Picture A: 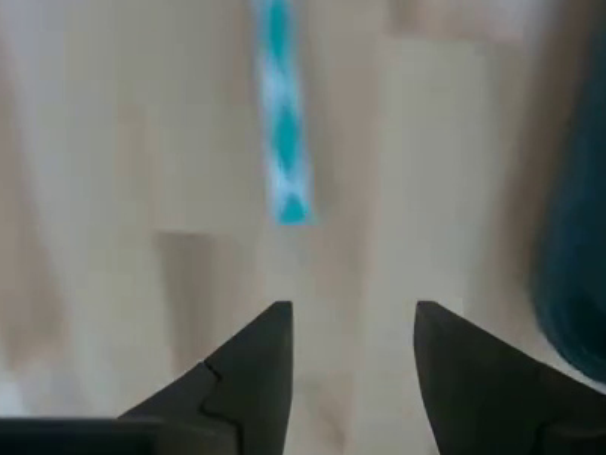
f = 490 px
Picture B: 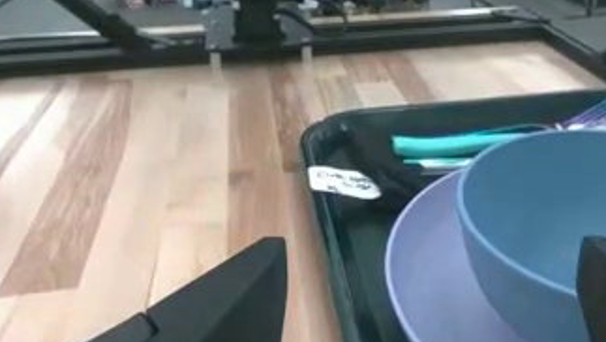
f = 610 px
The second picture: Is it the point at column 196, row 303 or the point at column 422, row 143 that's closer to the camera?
the point at column 196, row 303
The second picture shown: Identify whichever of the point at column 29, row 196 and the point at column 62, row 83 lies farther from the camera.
the point at column 62, row 83
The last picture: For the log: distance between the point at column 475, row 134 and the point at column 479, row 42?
30.5 cm
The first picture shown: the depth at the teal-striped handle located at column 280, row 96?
17.0 cm
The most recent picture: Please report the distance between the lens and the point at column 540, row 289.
23.2 cm
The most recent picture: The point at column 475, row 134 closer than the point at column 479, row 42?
yep
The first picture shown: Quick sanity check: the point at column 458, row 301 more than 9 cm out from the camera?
yep
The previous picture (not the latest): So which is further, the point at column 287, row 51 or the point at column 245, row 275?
the point at column 245, row 275
